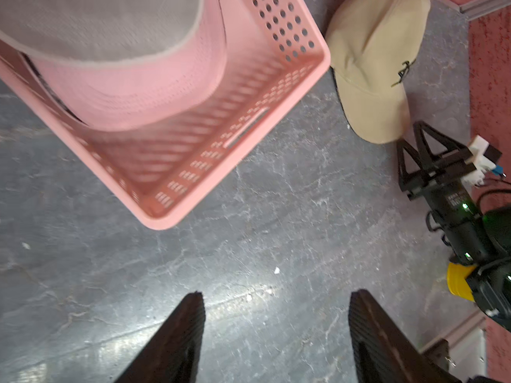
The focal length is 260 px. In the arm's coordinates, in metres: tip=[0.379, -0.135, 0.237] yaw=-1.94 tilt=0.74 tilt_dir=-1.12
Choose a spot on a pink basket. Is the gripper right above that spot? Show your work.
Pink basket: pixel (270, 106)
Going straight down, the gripper lands at: (167, 214)
Offset right in the image ≈ 0.092 m
Offset up in the image ≈ 0.111 m
Image right, in the arm's axes = (cos(yaw), sin(yaw)) = (cos(-1.94), sin(-1.94)) = (-0.361, -0.933)
Image up, in the arm's axes = (-sin(yaw), cos(yaw)) = (0.933, -0.361)
Move = offset right × image right + offset up × image up = 0.092 × (-0.361, -0.933) + 0.111 × (0.933, -0.361) = (0.070, -0.126) m
Target = tip + move = (0.379, -0.135) + (0.070, -0.126) = (0.449, -0.261) m
Length of the move = √(0.070² + (-0.126)²) = 0.144 m
Lined up (within 0.02 m)? 0.144 ≥ 0.02, so no
